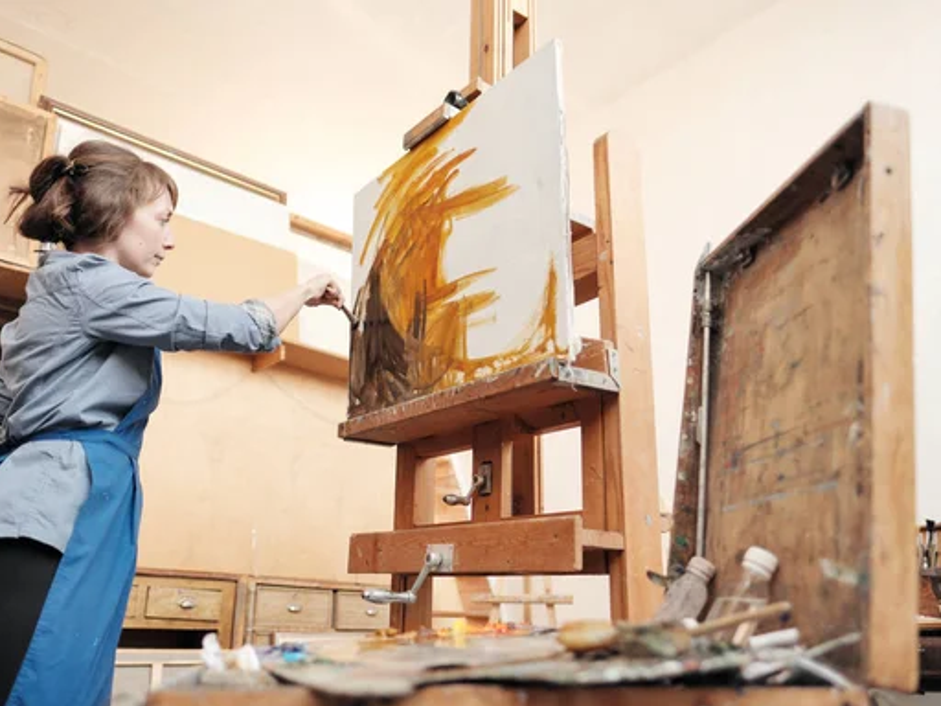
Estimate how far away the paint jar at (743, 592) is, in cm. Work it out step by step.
Edge pixels: (768, 549), (722, 639)
Actual span across the view ≈ 9.8 cm
Apparent span = sqrt((768 - 722)^2 + (639 - 549)^2) = 101 px
Focal length ≈ 800 px
Distance = focal length * actual span / apparent span = 800 * 9.8 / 101 = 77.6 cm
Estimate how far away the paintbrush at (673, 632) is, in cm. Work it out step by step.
Edge pixels: (556, 637), (788, 613)
Actual span across the view ≈ 18.1 cm
Apparent span = sqrt((788 - 556)^2 + (637 - 613)^2) = 233 px
Distance = focal length * actual span / apparent span = 800 * 18.1 / 233 = 62.1 cm
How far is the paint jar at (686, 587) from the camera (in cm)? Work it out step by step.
Edge pixels: (700, 556), (674, 621)
Actual span across the view ≈ 7.9 cm
Apparent span = sqrt((700 - 674)^2 + (621 - 556)^2) = 70 px
Distance = focal length * actual span / apparent span = 800 * 7.9 / 70 = 90.3 cm
